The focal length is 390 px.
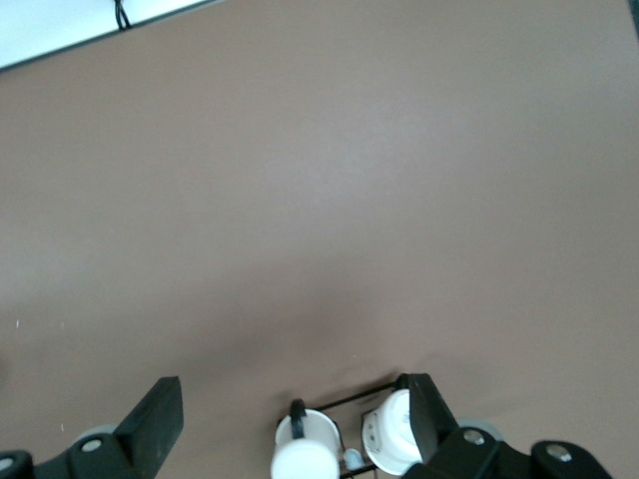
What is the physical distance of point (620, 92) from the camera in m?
0.60

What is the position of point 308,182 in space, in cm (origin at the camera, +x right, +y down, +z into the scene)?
(-2.2, -9.2, 60.7)

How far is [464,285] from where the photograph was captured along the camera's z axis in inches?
24.72

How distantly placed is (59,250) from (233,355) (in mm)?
322

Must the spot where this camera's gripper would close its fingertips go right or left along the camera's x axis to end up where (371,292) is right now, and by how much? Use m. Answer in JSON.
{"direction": "right", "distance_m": 0.091}

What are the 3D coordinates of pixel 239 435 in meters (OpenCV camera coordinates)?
(-0.139, 0.326, 0.644)

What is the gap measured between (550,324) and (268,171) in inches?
20.78

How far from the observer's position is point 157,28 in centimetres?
58.0

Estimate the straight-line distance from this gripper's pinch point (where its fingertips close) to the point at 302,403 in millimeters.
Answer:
477

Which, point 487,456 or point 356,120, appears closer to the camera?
point 487,456

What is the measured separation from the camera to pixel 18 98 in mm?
584

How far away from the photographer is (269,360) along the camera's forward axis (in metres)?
0.63

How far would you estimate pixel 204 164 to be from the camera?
23.65 inches

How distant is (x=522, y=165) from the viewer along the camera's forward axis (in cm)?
61.2

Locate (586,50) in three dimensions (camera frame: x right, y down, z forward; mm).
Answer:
(413, -298, 597)

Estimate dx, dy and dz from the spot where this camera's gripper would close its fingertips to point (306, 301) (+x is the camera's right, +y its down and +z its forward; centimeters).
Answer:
(-1.5, 3.8, 46.1)

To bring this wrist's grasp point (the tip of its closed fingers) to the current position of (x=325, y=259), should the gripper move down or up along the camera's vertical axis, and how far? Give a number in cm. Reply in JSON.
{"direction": "up", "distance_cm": 3.0}

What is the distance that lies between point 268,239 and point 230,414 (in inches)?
11.80

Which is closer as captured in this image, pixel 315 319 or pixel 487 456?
pixel 487 456

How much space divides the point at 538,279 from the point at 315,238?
373mm

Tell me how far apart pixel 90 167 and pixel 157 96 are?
0.499 ft

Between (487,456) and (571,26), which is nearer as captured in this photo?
(487,456)

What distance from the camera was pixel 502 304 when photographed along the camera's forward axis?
24.90 inches

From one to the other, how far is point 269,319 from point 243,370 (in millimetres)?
96

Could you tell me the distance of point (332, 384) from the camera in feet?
2.10
